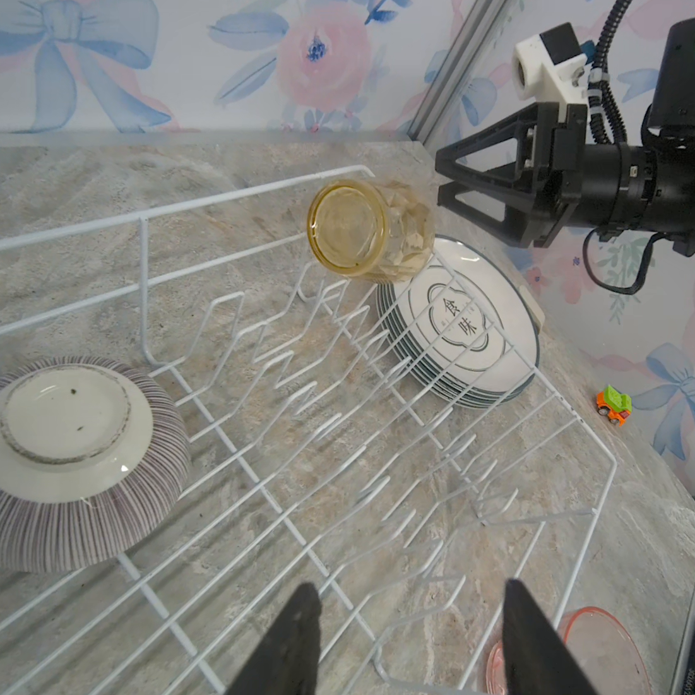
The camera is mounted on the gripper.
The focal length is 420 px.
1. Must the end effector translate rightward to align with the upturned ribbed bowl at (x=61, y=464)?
No.
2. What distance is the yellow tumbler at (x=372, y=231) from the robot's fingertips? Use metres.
0.21 metres.
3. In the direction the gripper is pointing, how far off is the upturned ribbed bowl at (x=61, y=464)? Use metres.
0.09 metres.
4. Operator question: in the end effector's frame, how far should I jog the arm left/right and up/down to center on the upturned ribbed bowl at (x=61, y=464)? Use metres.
Left 0.16 metres / down 0.04 metres.
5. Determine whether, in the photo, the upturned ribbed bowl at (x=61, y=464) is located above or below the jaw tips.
Above.
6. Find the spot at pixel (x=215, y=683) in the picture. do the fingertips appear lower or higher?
Higher.
